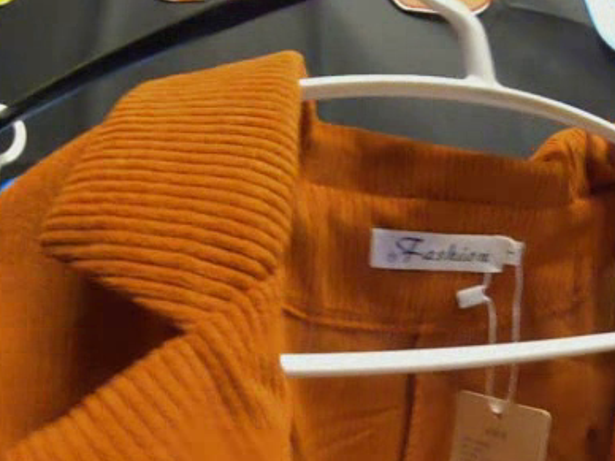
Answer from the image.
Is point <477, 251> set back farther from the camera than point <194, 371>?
Yes
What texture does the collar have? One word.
Ribbed
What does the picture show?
A close-up of an orange ribbed garment with a collar and a "Fashion" label, hanging on a white hanger against a dark background.
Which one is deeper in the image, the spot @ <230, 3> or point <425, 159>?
The spot @ <230, 3>
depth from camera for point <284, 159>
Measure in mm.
117 mm
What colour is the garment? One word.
Orange
